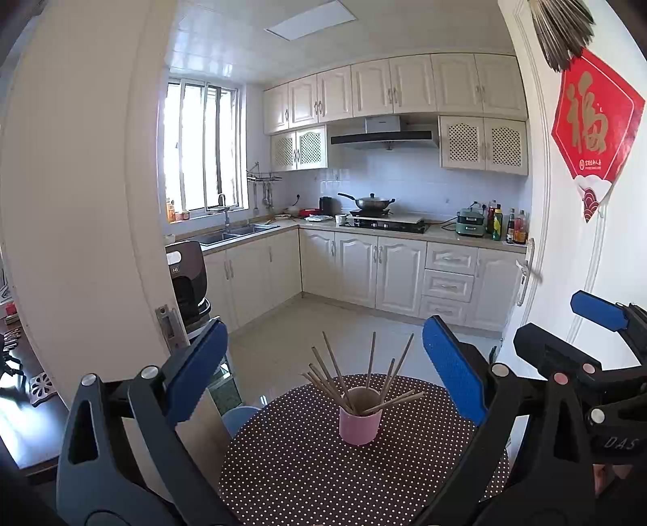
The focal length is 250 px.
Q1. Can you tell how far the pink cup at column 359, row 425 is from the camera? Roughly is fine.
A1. It's about 1 ft away.

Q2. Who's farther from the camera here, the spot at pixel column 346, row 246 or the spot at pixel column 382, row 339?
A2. That's the spot at pixel column 346, row 246.

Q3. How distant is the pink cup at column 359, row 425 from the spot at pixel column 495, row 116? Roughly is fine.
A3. Approximately 7 ft.

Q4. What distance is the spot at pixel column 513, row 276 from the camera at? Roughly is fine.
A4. Close to 5 ft.

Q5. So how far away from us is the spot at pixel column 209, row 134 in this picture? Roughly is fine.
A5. The camera is 7 ft from the spot at pixel column 209, row 134.

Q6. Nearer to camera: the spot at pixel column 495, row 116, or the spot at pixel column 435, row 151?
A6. That's the spot at pixel column 495, row 116.

